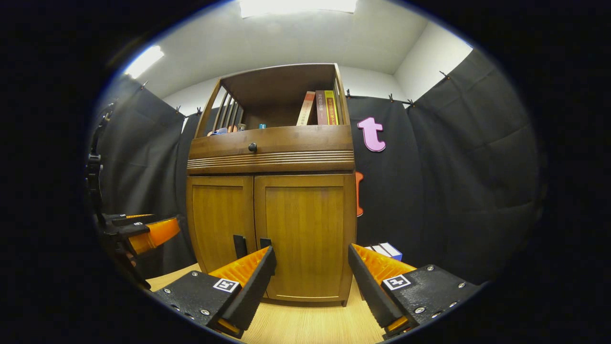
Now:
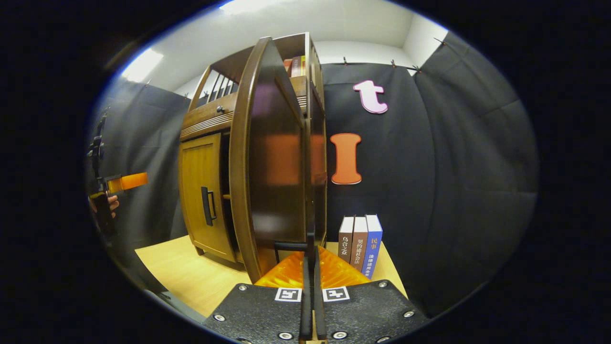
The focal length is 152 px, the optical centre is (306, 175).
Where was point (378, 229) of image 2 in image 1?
[397, 253]
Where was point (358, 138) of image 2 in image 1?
[360, 176]
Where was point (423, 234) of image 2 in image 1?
[415, 252]
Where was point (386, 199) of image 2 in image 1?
[384, 228]
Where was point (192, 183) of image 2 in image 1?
[210, 227]
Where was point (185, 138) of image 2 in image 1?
[197, 171]
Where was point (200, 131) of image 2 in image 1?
[222, 168]
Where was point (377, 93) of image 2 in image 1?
[377, 131]
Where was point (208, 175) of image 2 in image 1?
[236, 222]
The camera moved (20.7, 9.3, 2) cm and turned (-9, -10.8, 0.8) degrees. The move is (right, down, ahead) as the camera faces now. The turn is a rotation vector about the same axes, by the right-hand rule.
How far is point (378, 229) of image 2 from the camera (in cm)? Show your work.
Match in image 1: (397, 253)
Lens distortion: too large to triangulate
Depth ≈ 36.2 cm
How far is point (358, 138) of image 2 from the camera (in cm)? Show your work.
Match in image 1: (360, 176)
Lens distortion: too large to triangulate
Depth ≈ 78.3 cm
